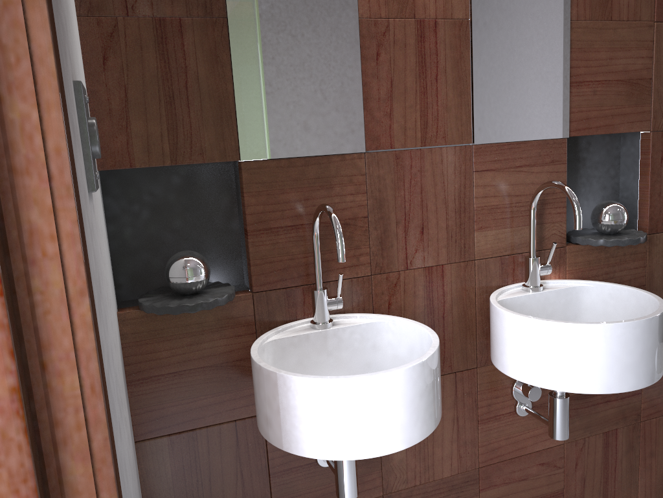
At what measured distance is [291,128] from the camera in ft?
4.48

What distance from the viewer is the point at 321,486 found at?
5.06 feet

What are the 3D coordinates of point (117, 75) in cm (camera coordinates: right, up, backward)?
(-46, 37, -123)

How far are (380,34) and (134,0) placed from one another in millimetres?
571

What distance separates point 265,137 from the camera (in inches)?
53.1

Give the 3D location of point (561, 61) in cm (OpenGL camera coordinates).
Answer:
(64, 52, -160)

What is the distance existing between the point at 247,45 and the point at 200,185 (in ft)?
1.17

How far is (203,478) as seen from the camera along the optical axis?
143 cm

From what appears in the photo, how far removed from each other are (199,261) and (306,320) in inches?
12.3

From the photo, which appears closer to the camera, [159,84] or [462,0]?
[159,84]

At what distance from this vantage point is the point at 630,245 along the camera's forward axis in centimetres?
179

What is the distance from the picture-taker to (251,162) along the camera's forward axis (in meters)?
1.35

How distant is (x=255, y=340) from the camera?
1419 mm

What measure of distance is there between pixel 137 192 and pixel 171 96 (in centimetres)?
26

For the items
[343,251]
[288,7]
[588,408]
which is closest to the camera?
[343,251]

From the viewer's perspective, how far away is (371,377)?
3.52ft

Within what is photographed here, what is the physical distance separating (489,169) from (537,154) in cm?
16

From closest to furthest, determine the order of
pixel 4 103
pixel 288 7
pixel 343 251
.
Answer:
pixel 4 103 < pixel 343 251 < pixel 288 7

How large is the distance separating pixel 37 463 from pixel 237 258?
0.88 m

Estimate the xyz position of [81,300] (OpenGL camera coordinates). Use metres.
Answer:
(-0.28, -0.06, -0.65)

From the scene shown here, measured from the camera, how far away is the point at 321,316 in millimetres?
1397

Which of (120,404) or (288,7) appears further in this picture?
(288,7)

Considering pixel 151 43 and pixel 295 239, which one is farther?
pixel 295 239
